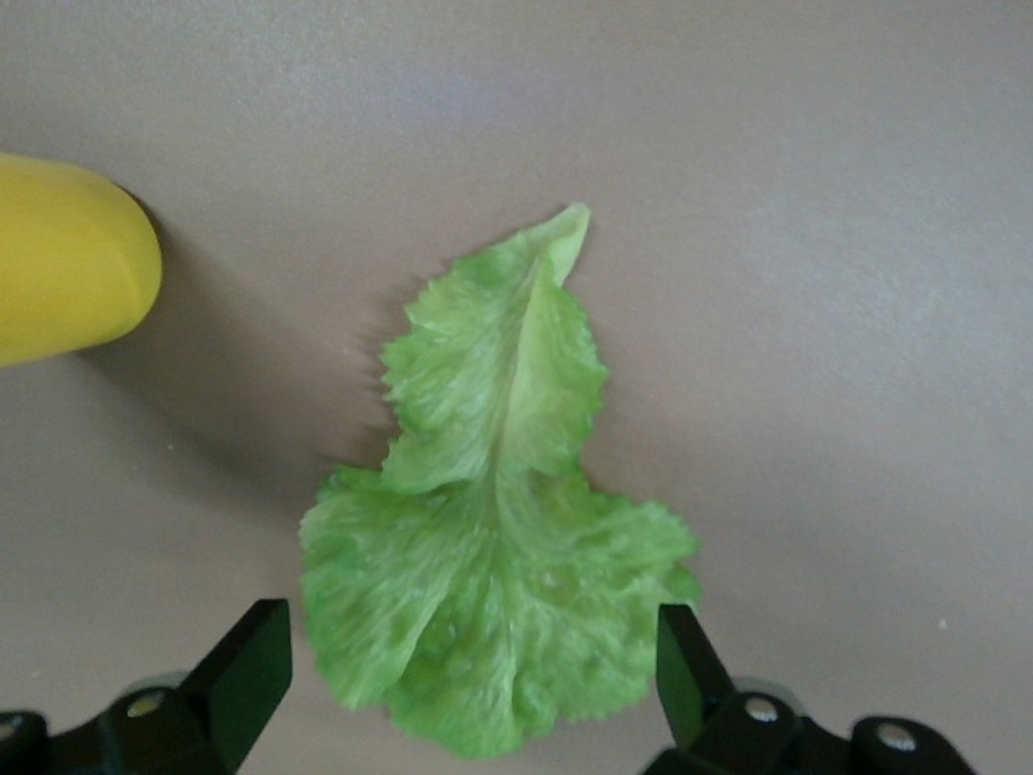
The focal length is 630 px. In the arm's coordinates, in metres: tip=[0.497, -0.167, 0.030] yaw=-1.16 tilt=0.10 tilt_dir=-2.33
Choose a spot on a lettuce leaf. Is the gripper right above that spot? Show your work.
Lettuce leaf: at (493, 535)
Where the gripper would land: (480, 575)
Offset right in the image ~ 0.003 m
Offset up in the image ~ 0.013 m
Image right, in the arm's axes = (cos(yaw), sin(yaw)) = (cos(-1.16), sin(-1.16)) = (0.399, -0.917)
Image up, in the arm's axes = (-sin(yaw), cos(yaw)) = (0.917, 0.399)
Move = offset right * image right + offset up * image up = 0.003 * (0.399, -0.917) + 0.013 * (0.917, 0.399) = (0.013, 0.002) m
New position = tip + move = (0.497, -0.167) + (0.013, 0.002) = (0.510, -0.165) m
Distance to move = sqrt(0.013**2 + 0.002**2) = 0.013 m
Lined up (within 0.02 m)? 0.013 < 0.02, so yes
